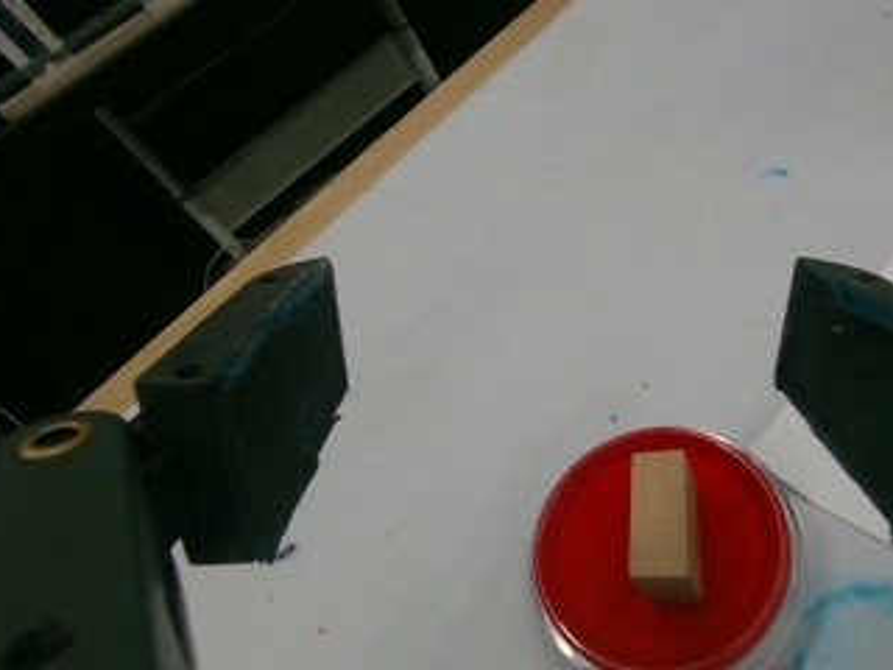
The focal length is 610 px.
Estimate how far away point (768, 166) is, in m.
0.284
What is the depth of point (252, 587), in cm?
24.4
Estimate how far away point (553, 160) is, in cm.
35.9
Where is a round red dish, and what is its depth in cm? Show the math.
Location: (623, 632)
Endpoints: (534, 547), (793, 547)
Size in pixels = 793 − 534 = 259 px
Real size ≈ 7.5 cm
Distance from the camera = focal length × real size ÷ size in pixels = 610 × 7.5 ÷ 259 = 17.7 cm
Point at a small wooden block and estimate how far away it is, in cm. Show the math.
Location: (662, 489)
Endpoints: (665, 453), (665, 601)
Size in pixels = 601 − 453 = 148 px
Real size ≈ 3.8 cm
Distance from the camera = focal length × real size ÷ size in pixels = 610 × 3.8 ÷ 148 = 15.7 cm
